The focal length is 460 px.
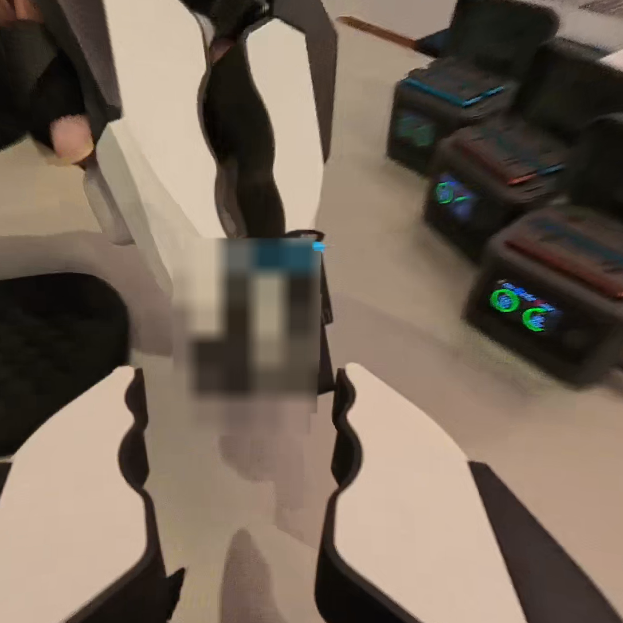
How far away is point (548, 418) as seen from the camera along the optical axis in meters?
0.235

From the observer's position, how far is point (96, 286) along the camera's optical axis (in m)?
0.278

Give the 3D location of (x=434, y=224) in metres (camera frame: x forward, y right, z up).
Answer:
(0.337, 0.076, 0.051)

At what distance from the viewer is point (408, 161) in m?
0.392

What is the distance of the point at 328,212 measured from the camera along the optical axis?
359 millimetres

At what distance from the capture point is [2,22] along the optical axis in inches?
6.69

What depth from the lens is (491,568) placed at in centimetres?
6.9

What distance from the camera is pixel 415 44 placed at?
56.9 centimetres

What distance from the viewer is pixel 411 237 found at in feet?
1.103

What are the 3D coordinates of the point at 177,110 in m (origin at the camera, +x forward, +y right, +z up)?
(0.122, -0.035, 0.048)

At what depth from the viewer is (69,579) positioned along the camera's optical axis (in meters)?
0.057
